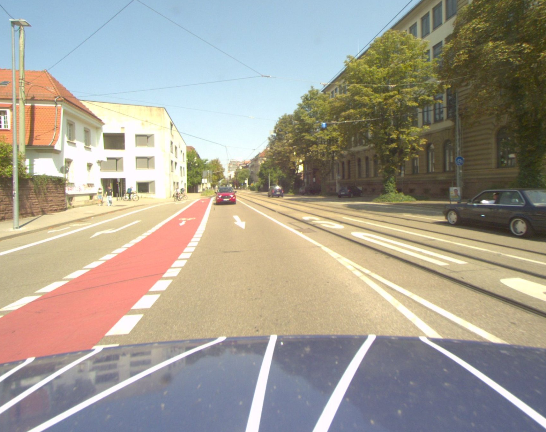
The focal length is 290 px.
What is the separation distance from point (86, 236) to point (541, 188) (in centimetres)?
2051

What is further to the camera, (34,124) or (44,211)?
(34,124)

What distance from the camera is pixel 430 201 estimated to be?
24000 millimetres

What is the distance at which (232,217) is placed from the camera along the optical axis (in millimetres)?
16047

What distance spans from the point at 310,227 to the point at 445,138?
21.7 metres

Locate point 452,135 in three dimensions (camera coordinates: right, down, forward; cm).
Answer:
(1597, -719, 2512)

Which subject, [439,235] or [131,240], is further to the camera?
[131,240]

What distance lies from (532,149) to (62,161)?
2912 centimetres

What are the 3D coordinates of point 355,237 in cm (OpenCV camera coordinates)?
(257, 65, 906)

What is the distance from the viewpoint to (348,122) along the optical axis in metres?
22.6

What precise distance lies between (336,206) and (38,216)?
19.4m

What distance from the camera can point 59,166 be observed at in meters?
21.2

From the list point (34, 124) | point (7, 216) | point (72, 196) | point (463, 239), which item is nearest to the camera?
point (463, 239)

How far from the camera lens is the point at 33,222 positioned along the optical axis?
1521 centimetres

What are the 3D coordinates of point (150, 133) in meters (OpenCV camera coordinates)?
(-18.12, -12.31, 42.18)

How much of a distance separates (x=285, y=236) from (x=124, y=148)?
1709 inches

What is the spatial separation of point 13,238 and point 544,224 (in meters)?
16.8

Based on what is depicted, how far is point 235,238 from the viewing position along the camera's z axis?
31.6ft

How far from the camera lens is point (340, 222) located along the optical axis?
12.6 metres

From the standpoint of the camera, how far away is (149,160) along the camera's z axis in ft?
141

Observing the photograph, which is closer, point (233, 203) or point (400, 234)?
point (400, 234)

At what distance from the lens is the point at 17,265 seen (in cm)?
729

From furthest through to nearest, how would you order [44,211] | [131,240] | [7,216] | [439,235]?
[44,211]
[7,216]
[131,240]
[439,235]
